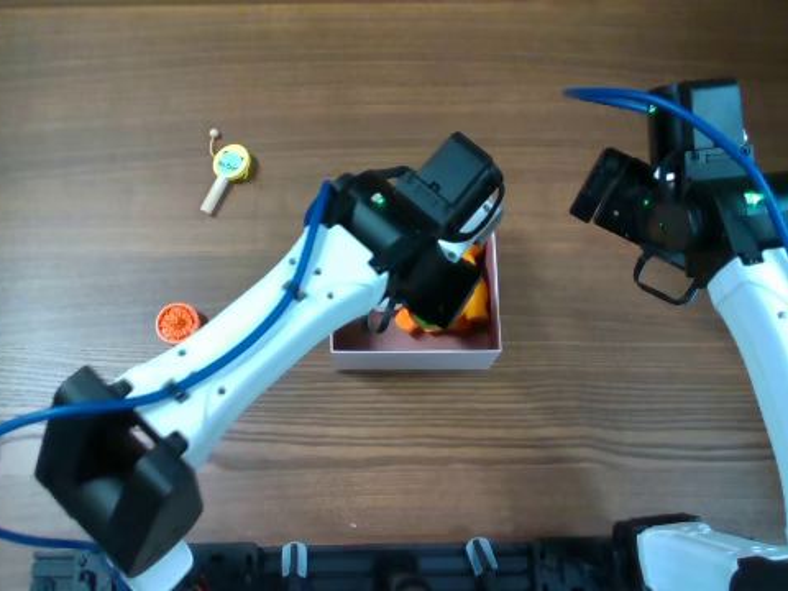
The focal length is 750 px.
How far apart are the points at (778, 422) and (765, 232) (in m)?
0.116
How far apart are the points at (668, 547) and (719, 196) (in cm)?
31.8
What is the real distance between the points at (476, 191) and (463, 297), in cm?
11.8
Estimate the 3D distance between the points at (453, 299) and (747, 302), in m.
0.254
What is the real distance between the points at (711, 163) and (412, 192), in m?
0.211
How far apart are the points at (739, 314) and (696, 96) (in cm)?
15.8
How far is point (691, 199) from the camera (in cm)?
49.1
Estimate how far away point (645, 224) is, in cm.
60.9
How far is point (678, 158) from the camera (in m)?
0.547
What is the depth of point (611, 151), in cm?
67.1
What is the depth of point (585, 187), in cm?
67.8
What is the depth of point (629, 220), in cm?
65.7
